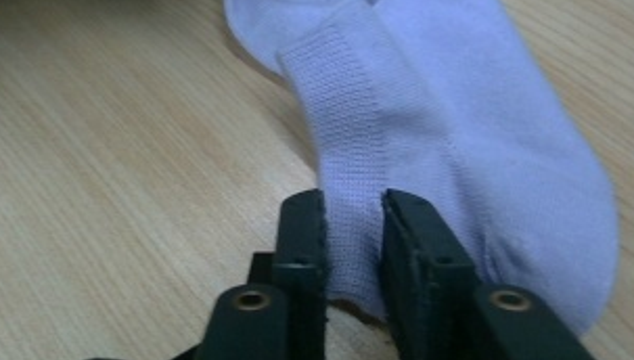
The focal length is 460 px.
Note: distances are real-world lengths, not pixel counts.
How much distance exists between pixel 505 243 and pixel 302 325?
41 millimetres

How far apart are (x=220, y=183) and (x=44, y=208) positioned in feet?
0.153

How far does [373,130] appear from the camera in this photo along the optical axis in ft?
0.320

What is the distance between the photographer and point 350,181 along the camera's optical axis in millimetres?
98

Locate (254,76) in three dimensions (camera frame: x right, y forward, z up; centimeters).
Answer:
(-1.9, 13.8, 3.1)

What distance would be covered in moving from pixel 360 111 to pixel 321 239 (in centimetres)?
3.0

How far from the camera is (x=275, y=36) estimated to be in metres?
0.138

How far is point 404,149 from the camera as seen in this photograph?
0.326ft

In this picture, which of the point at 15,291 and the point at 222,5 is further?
the point at 222,5

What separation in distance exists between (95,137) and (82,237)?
3.1 cm

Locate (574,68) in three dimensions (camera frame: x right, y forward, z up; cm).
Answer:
(7.8, 13.9, 3.4)

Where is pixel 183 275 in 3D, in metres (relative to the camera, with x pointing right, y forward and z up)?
(-0.033, 0.110, -0.023)

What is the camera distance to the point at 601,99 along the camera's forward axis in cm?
13.4

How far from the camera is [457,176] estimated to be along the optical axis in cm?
9.6

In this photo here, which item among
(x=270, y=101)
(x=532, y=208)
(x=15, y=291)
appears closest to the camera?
(x=532, y=208)

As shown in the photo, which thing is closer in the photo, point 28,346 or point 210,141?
point 28,346

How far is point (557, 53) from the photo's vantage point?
5.58 inches

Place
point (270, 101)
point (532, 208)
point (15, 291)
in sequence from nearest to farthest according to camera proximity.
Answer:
1. point (532, 208)
2. point (15, 291)
3. point (270, 101)

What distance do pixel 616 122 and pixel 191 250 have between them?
12.3cm

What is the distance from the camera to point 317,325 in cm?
7.3

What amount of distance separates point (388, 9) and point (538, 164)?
2.48 inches

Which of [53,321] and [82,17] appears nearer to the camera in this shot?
[53,321]

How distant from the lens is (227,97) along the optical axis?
0.135 metres
